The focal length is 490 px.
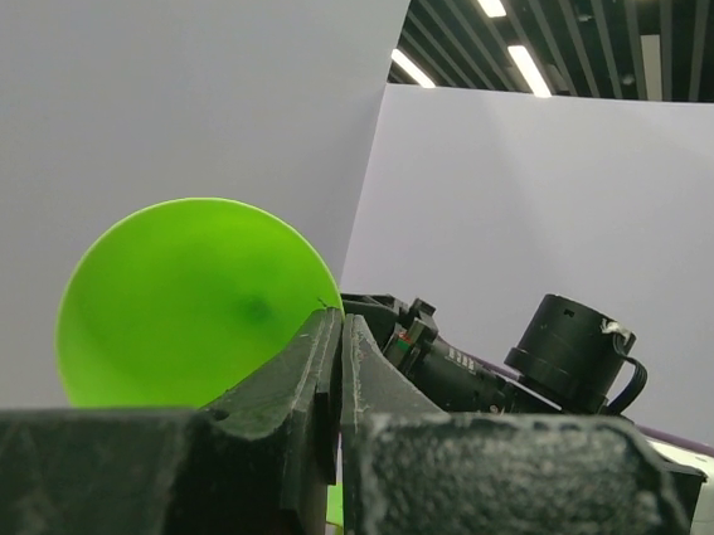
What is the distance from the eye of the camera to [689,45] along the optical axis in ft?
8.77

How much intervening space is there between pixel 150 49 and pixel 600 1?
8.629 feet

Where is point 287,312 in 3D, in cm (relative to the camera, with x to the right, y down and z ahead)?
(-2.3, 1.5, 16.1)

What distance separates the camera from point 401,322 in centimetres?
30.7

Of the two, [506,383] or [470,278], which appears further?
[470,278]

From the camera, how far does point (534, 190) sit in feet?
2.92

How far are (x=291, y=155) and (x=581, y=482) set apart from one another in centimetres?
85.8

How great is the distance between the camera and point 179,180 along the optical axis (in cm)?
68.5

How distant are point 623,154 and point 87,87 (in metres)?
0.81

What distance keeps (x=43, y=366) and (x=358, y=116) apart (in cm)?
69.1

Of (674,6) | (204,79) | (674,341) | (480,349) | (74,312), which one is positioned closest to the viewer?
(74,312)

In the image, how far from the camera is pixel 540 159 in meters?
0.89

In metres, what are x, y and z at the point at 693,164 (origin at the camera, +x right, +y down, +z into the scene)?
(0.541, -0.166, 0.782)

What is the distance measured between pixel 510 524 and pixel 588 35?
11.051 ft

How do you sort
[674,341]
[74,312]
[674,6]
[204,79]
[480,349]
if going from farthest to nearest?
[674,6] > [480,349] > [674,341] > [204,79] > [74,312]

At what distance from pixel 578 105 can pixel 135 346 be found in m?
0.91

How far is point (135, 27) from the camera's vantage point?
1.909 ft

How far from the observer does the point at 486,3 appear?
2637 mm

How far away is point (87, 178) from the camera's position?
0.58m

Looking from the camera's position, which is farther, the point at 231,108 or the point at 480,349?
the point at 480,349

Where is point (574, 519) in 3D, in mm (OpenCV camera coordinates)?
(13, 15, 30)

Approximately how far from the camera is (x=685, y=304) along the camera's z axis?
76.7cm
